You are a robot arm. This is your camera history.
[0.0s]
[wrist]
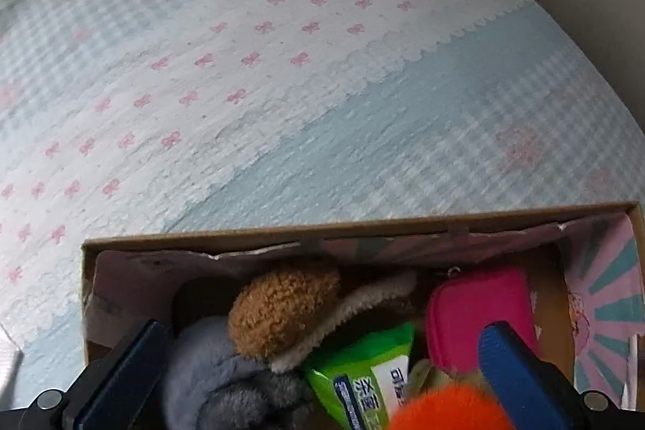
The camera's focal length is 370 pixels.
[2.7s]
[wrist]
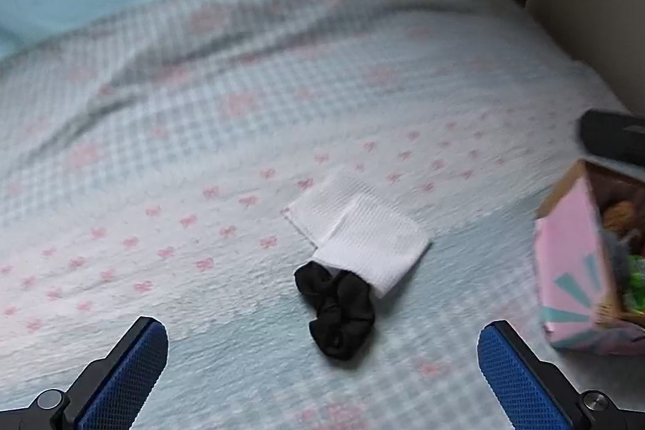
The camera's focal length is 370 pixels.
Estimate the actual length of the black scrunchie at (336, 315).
0.075 m
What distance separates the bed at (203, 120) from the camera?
0.403 m
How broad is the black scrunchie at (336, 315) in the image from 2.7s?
0.049 m
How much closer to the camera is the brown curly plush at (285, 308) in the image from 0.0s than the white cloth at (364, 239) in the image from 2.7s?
0.179 m
